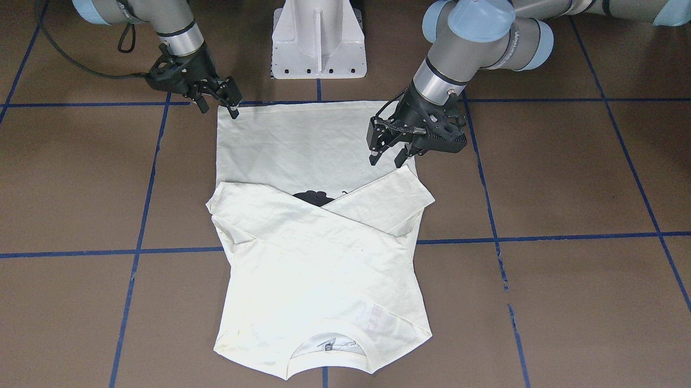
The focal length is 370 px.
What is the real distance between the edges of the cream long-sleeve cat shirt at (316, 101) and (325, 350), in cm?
61.3
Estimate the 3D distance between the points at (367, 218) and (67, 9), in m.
0.654
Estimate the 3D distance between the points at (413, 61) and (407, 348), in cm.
77.0
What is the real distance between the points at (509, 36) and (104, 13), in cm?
59.5
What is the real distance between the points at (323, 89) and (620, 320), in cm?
88.1
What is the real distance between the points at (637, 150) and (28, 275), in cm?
147.3
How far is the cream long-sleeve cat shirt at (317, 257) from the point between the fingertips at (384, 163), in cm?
25.6
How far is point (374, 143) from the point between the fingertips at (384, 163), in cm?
8.0
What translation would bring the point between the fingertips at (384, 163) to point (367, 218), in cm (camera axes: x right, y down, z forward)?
-2.4, 11.5, 13.8
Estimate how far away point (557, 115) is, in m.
1.018
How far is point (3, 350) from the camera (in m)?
0.722
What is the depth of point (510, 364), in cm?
74.4
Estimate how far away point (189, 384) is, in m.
0.707
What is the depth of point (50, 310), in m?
0.753
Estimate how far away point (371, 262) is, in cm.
81.9
